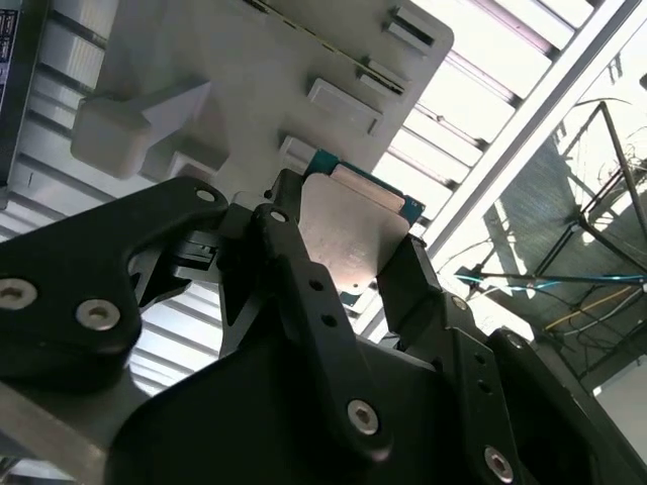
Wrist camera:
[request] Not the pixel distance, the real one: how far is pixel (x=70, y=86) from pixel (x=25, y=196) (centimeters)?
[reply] Around 11.2cm.
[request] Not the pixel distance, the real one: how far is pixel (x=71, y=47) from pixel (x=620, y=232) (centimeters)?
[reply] Around 151.8cm.
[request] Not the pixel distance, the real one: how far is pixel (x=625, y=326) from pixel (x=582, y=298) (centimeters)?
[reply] Around 24.0cm.
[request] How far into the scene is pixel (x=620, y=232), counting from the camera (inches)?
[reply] Around 50.3in.
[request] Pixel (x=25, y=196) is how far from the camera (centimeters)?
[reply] Around 34.7cm.
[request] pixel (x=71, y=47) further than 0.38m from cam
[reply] Nope.
